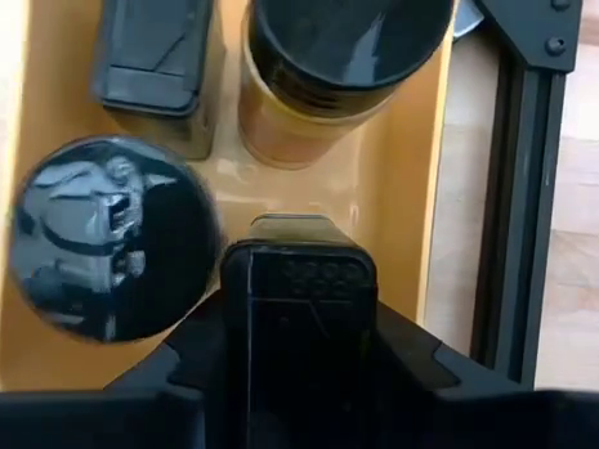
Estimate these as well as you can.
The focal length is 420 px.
> I'd like to know the width of the lid seen at (114, 246). Reply in plain English.
roughly 0.044 m
> Which is the closer of the two, the yellow tray or the lid seen at (114, 246)? Reply in plain English.
The lid is closer to the camera.
